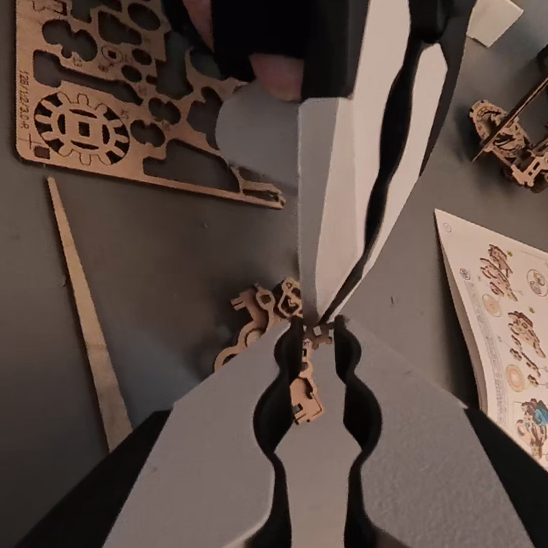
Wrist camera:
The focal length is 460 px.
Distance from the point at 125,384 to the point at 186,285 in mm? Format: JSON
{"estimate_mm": 45}
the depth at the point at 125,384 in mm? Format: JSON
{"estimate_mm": 155}
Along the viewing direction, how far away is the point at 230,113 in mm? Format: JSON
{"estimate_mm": 166}
